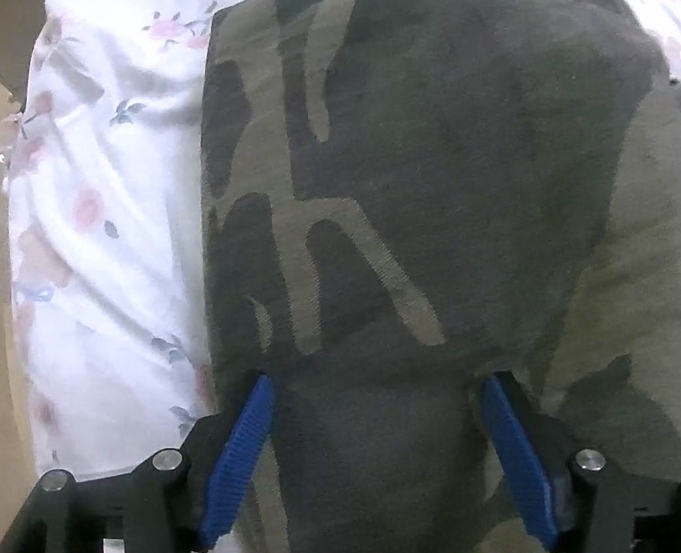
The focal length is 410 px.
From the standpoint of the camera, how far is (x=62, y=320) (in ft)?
0.48

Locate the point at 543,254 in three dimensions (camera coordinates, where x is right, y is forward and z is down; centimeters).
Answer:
(5.7, 10.6, -0.6)

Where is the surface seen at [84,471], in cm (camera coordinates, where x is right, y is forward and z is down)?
(-10.4, 12.8, 7.7)

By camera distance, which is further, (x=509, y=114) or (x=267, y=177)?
(x=267, y=177)

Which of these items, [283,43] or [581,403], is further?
[283,43]

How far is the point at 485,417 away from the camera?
0.10 meters

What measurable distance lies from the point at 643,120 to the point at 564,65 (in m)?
0.03

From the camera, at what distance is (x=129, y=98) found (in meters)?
0.18

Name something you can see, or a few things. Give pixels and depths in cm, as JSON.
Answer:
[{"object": "floral bedsheet", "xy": [118, 126], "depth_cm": 17.5}, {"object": "camouflage pants", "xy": [440, 193], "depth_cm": 11.6}]

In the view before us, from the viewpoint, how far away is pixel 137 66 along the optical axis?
18.0cm

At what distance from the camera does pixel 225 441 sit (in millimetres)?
81

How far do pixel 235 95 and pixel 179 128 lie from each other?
1.79 inches

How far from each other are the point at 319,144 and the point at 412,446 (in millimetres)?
97

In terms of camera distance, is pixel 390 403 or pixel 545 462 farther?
pixel 390 403

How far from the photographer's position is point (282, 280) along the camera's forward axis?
0.12m

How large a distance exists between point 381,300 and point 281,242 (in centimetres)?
3.7

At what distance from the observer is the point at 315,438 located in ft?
0.38

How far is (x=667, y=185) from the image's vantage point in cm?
9.4
